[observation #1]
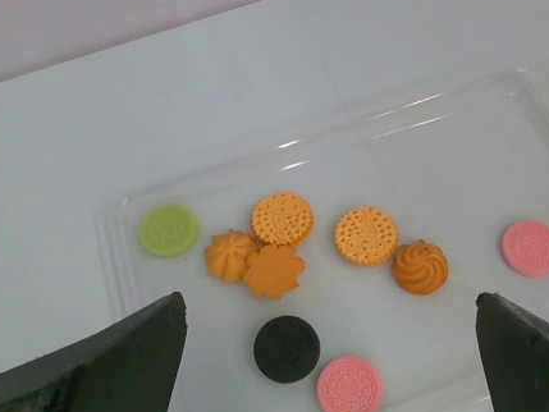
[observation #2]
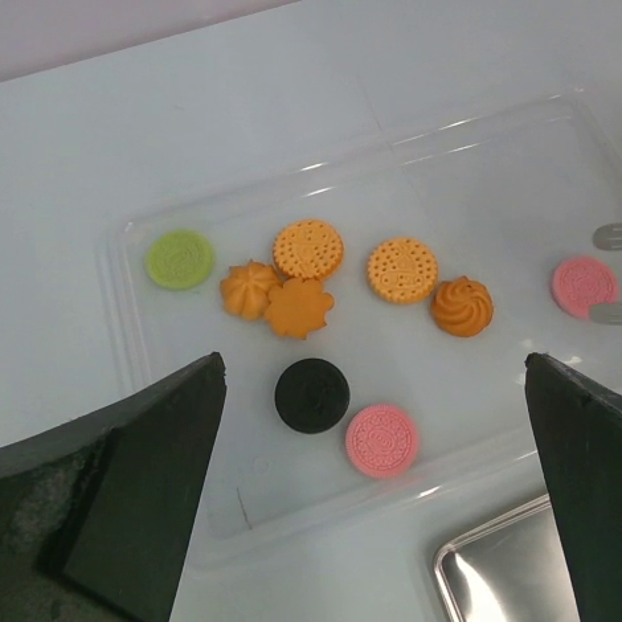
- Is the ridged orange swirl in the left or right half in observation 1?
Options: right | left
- right
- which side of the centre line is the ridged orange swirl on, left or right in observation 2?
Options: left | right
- right
